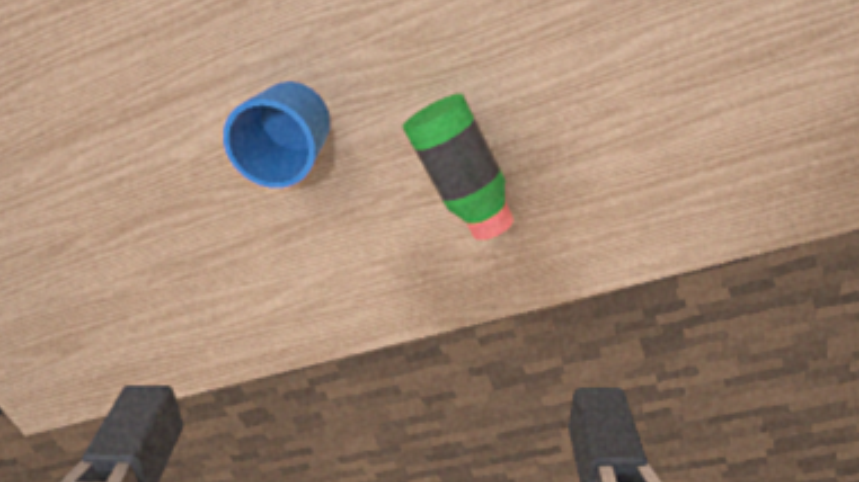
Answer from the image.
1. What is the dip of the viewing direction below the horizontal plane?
Around 60 deg.
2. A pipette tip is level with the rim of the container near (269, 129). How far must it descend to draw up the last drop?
Around 4.9 centimetres.
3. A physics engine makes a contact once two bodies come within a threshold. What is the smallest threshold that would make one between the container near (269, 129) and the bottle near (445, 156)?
Around 5.1 centimetres.
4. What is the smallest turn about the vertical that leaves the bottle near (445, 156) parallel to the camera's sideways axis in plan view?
Around 62 deg.
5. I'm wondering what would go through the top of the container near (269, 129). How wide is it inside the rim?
Around 5.0 centimetres.
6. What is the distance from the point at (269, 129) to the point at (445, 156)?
Around 13.0 centimetres.
